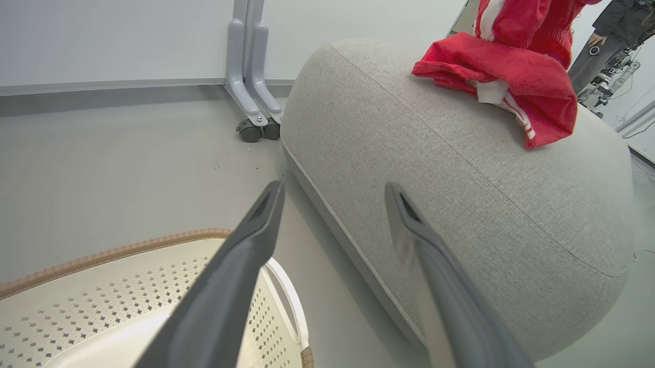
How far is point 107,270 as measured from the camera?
256 mm

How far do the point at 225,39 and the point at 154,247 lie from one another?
1.814 feet

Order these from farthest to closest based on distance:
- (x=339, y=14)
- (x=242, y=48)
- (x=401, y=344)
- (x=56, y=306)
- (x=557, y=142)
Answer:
(x=339, y=14) > (x=242, y=48) > (x=401, y=344) > (x=557, y=142) > (x=56, y=306)

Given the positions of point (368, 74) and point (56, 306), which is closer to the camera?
point (56, 306)

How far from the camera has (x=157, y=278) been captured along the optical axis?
0.31 meters

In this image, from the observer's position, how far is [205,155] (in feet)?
1.90

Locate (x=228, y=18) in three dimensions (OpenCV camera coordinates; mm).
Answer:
(-240, -380, 596)

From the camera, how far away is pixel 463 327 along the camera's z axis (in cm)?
5.5

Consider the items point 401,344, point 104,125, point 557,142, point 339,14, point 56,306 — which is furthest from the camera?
point 339,14

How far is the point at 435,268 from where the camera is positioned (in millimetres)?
68

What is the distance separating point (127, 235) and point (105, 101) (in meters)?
0.38

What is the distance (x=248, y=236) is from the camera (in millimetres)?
74

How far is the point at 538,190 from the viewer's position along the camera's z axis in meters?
0.26

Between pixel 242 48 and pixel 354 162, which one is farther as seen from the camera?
pixel 242 48

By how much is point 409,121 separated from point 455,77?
9.9 centimetres

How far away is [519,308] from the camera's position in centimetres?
24.5

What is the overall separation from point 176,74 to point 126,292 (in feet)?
1.71

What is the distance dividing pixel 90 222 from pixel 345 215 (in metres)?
0.42

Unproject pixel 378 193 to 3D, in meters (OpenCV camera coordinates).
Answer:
(0.069, 0.025, 0.342)

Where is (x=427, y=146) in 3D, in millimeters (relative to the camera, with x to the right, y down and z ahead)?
(119, -35, 302)

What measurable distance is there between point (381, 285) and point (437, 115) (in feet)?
0.83

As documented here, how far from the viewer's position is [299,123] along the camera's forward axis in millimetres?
463

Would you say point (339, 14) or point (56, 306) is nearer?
point (56, 306)
